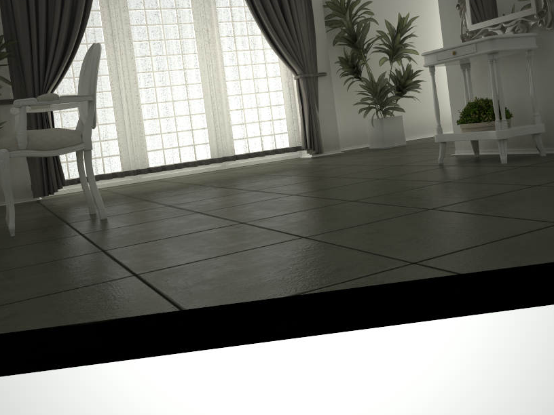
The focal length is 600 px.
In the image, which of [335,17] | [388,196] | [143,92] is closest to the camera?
[388,196]

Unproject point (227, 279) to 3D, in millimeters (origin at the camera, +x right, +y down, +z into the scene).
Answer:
(-141, 202, 1723)

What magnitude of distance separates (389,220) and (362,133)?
17.9 ft

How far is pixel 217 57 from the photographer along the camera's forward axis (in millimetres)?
6385

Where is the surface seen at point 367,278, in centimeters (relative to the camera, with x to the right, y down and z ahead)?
(23, 18, 155)

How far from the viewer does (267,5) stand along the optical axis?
634cm

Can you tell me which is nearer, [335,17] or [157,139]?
[157,139]

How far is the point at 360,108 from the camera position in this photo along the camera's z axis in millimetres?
6938

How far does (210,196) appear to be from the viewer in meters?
4.06

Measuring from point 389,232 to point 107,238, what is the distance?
135 cm

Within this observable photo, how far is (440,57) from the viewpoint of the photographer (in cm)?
405

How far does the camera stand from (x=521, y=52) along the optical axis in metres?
3.92

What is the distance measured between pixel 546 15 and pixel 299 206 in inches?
85.0

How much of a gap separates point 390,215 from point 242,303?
0.85 metres

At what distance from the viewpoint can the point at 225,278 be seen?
1741mm

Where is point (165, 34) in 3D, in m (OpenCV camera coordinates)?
(-1.16, -1.80, 6.08)

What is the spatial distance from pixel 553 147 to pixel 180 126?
3696 mm

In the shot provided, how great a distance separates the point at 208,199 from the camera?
3858 millimetres

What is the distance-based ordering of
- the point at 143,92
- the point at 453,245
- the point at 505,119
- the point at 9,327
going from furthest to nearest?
the point at 143,92
the point at 505,119
the point at 453,245
the point at 9,327

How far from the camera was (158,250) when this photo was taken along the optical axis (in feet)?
7.57

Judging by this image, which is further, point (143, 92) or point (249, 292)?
point (143, 92)

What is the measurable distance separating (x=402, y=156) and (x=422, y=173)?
1.63m

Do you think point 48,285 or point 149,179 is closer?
point 48,285
